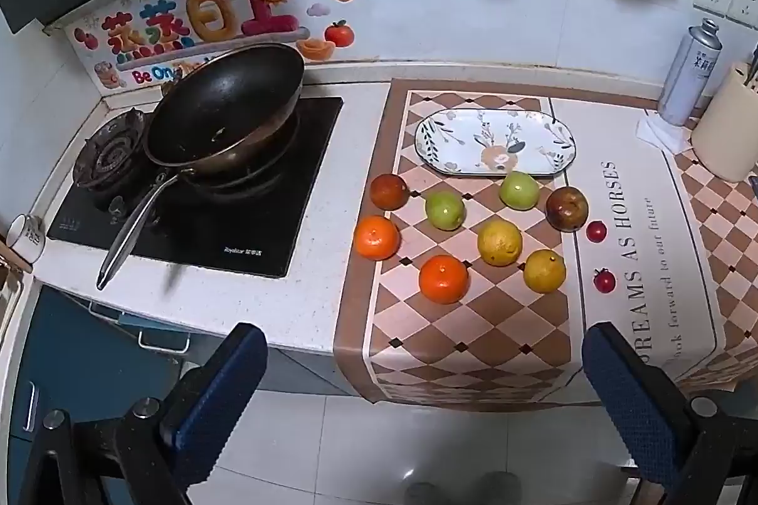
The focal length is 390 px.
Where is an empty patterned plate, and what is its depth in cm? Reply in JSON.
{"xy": [495, 142], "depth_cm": 64.5}
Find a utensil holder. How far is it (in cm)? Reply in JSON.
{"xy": [741, 132], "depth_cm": 51.0}
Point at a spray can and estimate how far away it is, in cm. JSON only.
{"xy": [687, 76], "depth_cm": 58.9}
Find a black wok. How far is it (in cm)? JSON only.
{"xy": [227, 113], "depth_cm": 63.4}
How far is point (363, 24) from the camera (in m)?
0.676
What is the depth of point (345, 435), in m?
1.013
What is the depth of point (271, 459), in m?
0.953
